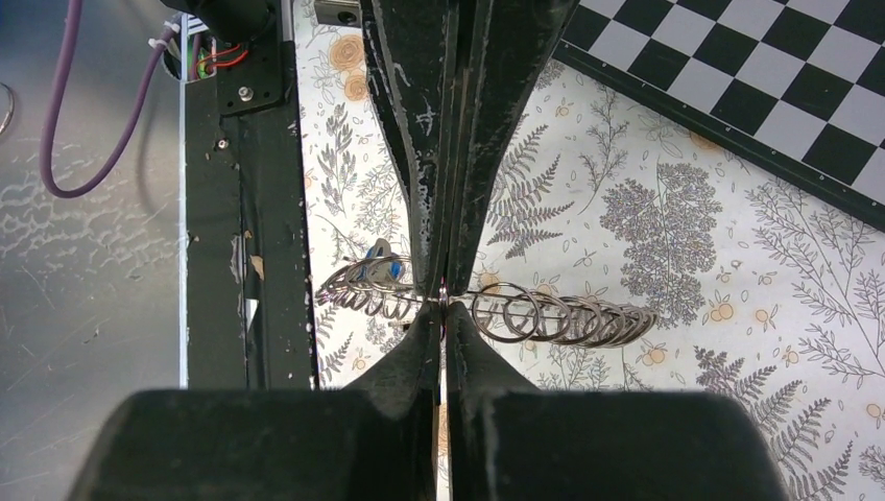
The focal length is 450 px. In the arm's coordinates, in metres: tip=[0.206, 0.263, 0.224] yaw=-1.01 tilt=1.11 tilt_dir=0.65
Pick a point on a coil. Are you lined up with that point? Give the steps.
Coil: at (613, 331)
Where the gripper would land if lowered straight down: (444, 311)
Error right in the picture ≈ 0.086 m
Error up in the picture ≈ 0.004 m
Picture right, in the arm's axes = (cos(yaw), sin(yaw)) = (cos(-1.01), sin(-1.01)) = (0.532, -0.847)
Picture up, in the arm's axes = (-sin(yaw), cos(yaw)) = (0.847, 0.532)
Move = error right * picture right + error up * picture up = 0.086 * (0.532, -0.847) + 0.004 * (0.847, 0.532) = (0.049, -0.071) m
New position = tip + move = (0.206, 0.263) + (0.049, -0.071) = (0.255, 0.192) m
Distance to move = sqrt(0.049^2 + (-0.071)^2) = 0.086 m
Lined up (within 0.02 m)? 0.086 >= 0.02, so no
